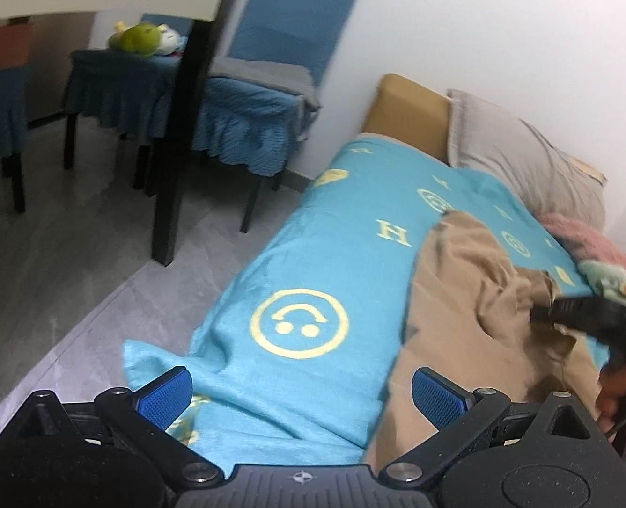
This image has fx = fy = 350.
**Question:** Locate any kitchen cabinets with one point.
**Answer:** I don't see any kitchen cabinets in this image.

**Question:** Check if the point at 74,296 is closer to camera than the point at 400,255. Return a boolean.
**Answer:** False

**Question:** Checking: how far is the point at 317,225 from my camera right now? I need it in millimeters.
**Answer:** Estimated at 417 mm.

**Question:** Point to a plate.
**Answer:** No plate in view, so I can't say.

